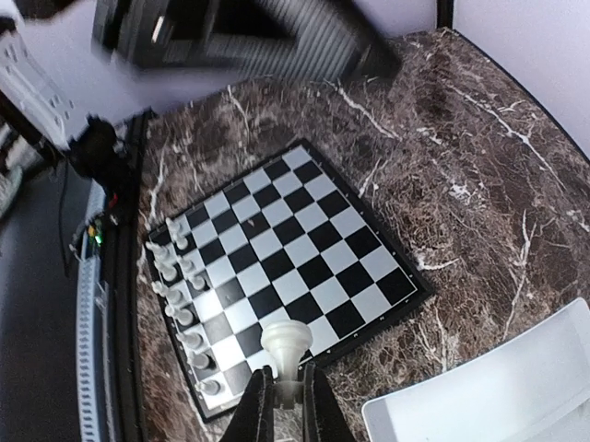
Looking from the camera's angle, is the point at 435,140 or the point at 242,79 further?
the point at 242,79

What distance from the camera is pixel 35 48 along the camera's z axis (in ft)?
1.43

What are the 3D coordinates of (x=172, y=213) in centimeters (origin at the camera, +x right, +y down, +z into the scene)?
(-17.3, -1.3, 46.1)

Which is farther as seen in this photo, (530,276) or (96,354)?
(96,354)

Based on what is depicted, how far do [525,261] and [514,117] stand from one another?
0.25 m

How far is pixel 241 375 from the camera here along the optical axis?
30.4cm

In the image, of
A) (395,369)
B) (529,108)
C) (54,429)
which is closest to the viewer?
(395,369)

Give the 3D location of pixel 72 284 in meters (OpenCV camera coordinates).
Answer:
(-0.360, 0.106, 0.441)

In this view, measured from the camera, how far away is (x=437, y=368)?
0.27 m

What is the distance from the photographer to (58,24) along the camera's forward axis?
1.369ft

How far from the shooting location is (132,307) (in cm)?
39.7

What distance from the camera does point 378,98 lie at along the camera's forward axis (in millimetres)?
479

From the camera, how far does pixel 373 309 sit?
30.7 centimetres

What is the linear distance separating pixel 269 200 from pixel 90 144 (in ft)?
0.95

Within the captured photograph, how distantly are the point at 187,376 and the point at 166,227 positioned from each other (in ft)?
0.69

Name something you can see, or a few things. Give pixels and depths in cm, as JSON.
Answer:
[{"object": "board", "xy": [277, 262], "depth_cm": 36.0}]

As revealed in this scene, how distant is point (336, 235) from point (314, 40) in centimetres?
29.2

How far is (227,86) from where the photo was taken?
23.69 inches
